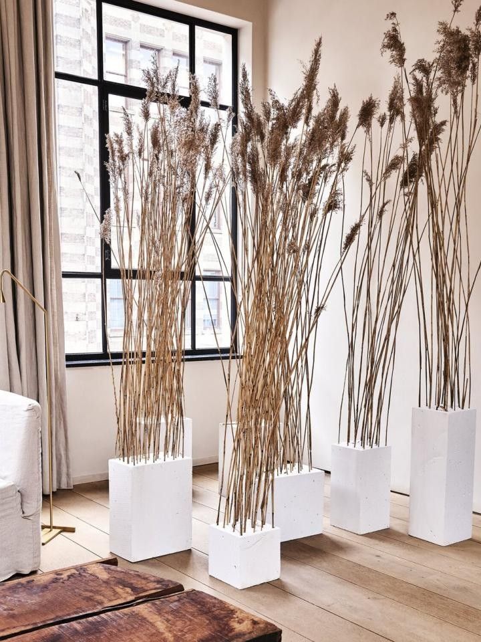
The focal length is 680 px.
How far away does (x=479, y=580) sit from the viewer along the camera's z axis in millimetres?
2469

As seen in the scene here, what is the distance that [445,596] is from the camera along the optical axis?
2.32 m

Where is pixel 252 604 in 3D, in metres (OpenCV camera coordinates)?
(0.04, 0.92, 2.20)

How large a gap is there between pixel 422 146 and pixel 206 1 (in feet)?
6.57

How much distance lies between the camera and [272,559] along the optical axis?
2.41m

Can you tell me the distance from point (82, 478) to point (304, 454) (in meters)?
1.25

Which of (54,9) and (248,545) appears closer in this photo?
(248,545)

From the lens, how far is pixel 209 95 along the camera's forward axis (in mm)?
2525

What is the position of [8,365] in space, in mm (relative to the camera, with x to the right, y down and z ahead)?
(-1163, 223, 3391)

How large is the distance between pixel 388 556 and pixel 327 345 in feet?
5.11

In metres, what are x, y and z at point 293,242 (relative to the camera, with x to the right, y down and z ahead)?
(0.18, -0.26, 2.28)

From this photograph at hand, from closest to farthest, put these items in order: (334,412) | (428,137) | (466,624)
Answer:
(466,624) < (428,137) < (334,412)

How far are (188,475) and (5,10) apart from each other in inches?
95.7

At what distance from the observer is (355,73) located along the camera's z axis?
3834 millimetres

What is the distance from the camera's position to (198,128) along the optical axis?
2457 mm

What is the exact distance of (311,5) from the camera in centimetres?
410

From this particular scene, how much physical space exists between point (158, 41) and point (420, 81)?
1971 mm

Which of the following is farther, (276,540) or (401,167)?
(401,167)

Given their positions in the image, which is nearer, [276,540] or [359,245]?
[276,540]

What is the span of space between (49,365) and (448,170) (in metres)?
2.10

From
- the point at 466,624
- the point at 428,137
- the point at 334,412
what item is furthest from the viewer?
the point at 334,412

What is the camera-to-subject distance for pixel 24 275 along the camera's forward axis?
11.3ft

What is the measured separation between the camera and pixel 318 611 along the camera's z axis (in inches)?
85.9
